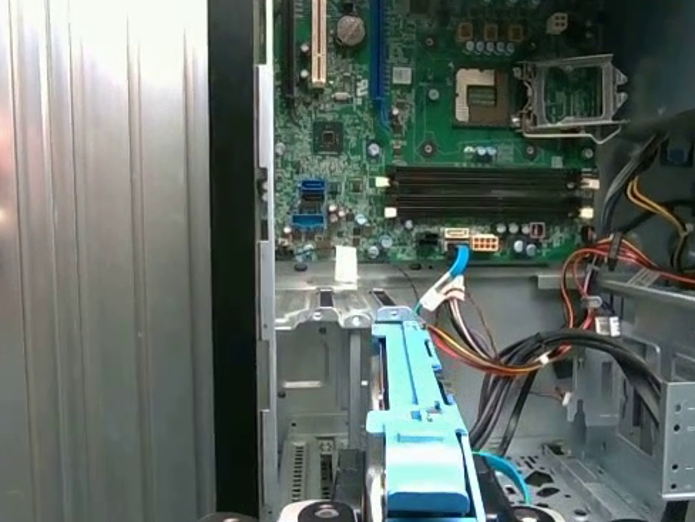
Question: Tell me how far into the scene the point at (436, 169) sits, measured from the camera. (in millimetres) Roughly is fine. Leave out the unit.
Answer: 396

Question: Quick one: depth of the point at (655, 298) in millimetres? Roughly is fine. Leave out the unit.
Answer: 326

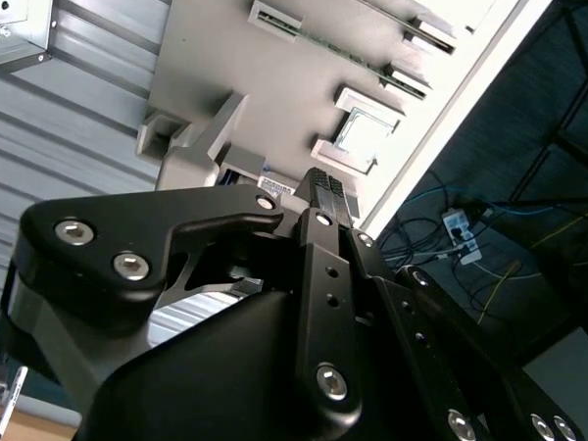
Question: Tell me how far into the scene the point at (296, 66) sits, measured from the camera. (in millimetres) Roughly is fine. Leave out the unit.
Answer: 308

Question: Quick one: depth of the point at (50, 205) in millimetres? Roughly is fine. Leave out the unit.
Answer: 74

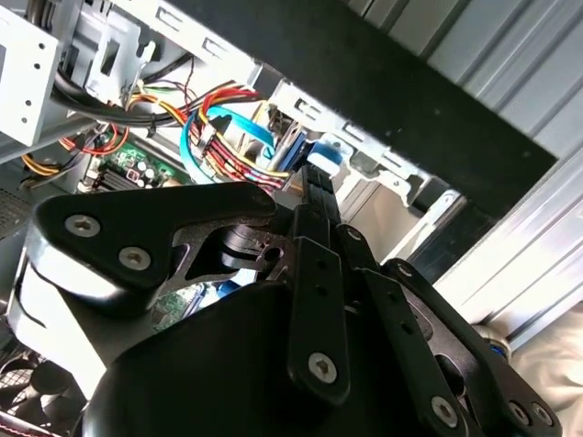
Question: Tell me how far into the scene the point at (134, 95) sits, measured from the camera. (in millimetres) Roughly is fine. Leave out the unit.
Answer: 289

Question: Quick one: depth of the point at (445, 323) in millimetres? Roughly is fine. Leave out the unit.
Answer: 103

